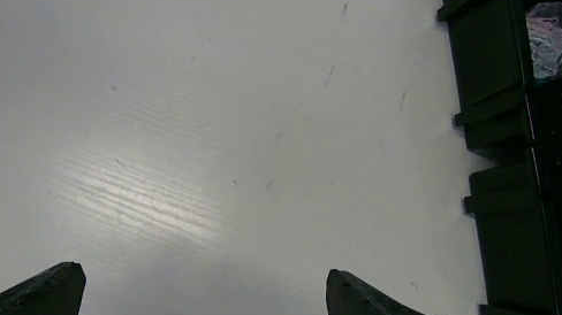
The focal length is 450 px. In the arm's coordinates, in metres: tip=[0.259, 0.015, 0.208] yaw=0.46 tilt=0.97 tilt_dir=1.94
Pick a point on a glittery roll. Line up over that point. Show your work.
Glittery roll: pixel (554, 38)
Spot straight below the gripper: (179, 267)
Error right in the image ≈ 0.276 m
Error up in the image ≈ 0.174 m
Image right, in the arm's axes = (cos(yaw), sin(yaw)) = (cos(0.46), sin(0.46)) = (0.896, 0.444)
Image up, in the arm's axes = (-sin(yaw), cos(yaw)) = (-0.444, 0.896)
Move = error right · image right + error up · image up = 0.276 · (0.896, 0.444) + 0.174 · (-0.444, 0.896) = (0.170, 0.278) m
Goal = tip + move = (0.259, 0.015) + (0.170, 0.278) = (0.429, 0.293) m
Distance to move = √(0.170² + 0.278²) = 0.326 m
Lined up already (within 0.02 m)? 0.326 ≥ 0.02, so no
